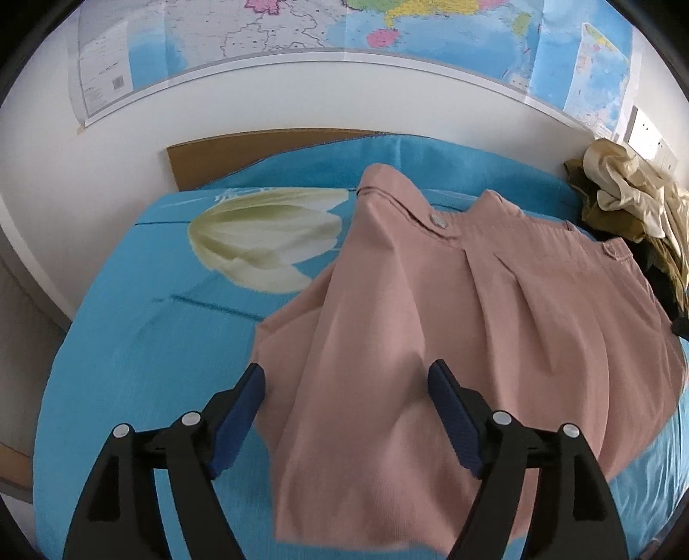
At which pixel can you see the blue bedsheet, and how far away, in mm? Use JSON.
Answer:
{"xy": [142, 344], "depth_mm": 147}

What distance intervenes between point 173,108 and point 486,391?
1.541ft

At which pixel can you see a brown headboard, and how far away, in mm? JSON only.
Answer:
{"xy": [241, 155], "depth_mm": 301}

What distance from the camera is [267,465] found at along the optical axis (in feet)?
0.385

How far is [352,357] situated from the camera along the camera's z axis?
10.6 centimetres

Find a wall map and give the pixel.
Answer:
(344,38)

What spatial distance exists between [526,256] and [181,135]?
0.453m

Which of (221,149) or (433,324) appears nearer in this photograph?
(433,324)

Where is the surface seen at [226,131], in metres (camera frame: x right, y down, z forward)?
(-0.169, -0.229, 0.285)

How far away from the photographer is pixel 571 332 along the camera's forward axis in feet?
0.388

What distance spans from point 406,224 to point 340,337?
8.9cm

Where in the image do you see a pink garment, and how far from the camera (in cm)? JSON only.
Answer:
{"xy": [452, 327], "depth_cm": 13.4}

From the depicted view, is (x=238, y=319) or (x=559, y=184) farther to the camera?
(x=559, y=184)

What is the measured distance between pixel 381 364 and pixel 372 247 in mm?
61

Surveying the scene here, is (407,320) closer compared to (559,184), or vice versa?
(407,320)

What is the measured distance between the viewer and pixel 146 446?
55mm

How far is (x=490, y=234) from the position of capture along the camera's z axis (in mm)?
179

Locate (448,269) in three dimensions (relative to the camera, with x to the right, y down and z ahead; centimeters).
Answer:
(6.4, -1.7, 15.8)

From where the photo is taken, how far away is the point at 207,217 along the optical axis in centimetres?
22.5

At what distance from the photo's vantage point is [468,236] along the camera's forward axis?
179 millimetres

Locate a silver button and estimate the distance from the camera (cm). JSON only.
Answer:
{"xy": [439, 221], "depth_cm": 17.7}

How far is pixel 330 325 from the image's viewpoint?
115 mm
